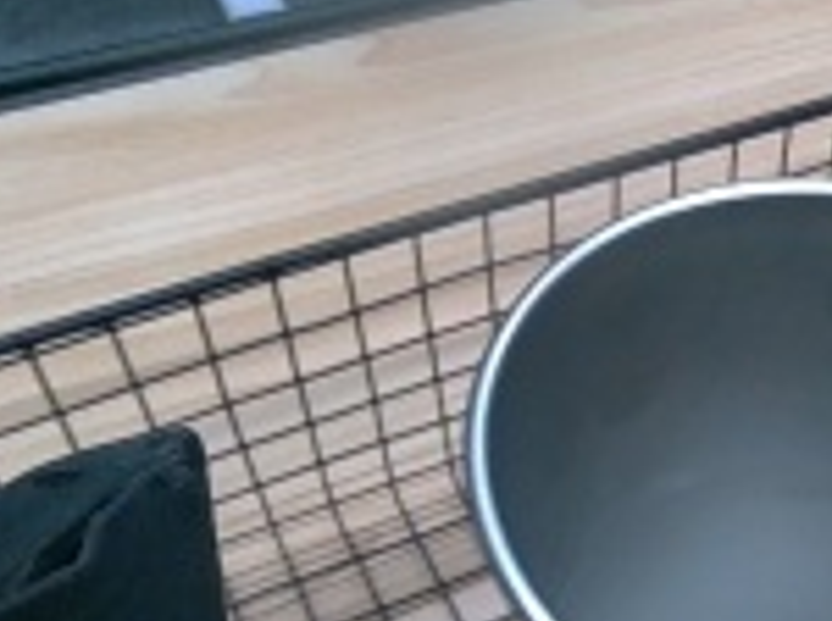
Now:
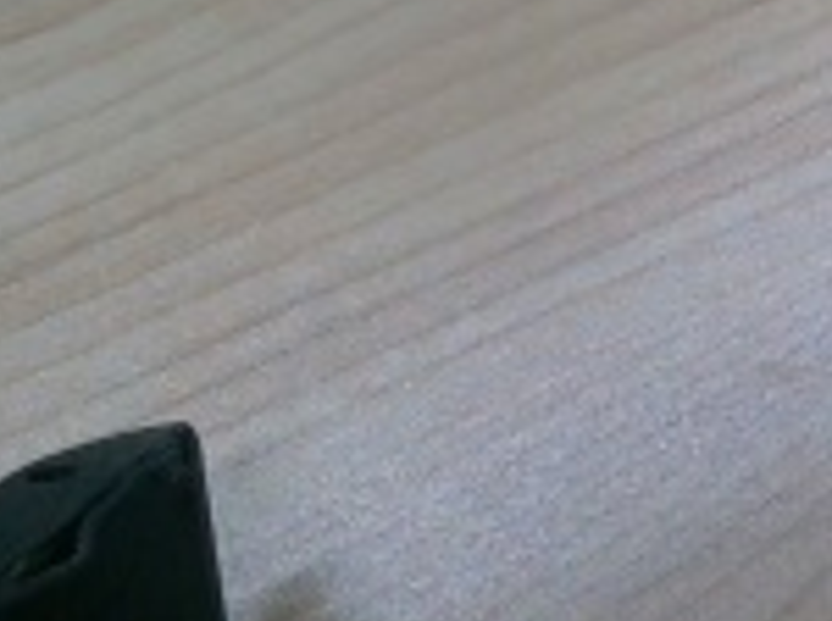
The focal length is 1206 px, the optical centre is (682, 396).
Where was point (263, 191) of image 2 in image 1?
out of view
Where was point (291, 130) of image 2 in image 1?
out of view
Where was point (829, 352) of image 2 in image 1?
out of view
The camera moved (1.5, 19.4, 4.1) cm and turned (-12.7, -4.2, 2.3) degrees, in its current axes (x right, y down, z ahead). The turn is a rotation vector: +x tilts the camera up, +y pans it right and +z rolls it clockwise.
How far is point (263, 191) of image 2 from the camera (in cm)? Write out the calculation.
Match in image 1: out of view, so can't triangulate
Depth ≈ 11.7 cm
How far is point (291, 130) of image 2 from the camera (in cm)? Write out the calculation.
Match in image 1: out of view, so can't triangulate
Depth ≈ 12.1 cm
